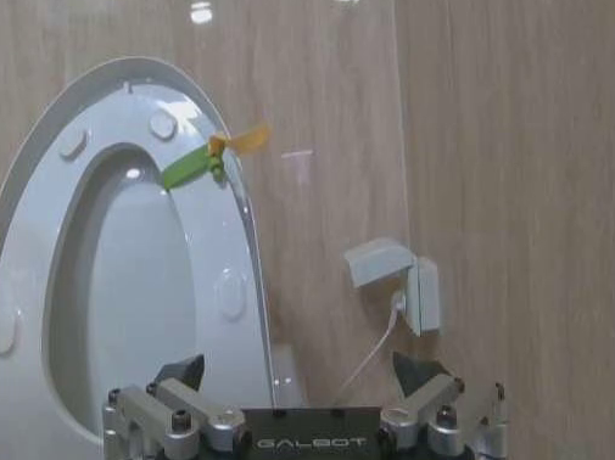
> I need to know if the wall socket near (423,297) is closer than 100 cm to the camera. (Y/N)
Y
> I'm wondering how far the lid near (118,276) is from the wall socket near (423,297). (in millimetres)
approximately 527 mm
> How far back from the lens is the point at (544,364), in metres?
approximately 0.435 m
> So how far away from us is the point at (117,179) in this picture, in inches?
approximately 22.2 in
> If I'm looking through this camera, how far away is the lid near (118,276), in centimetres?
approximately 55.7 cm
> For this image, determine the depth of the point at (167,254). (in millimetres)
approximately 556 mm
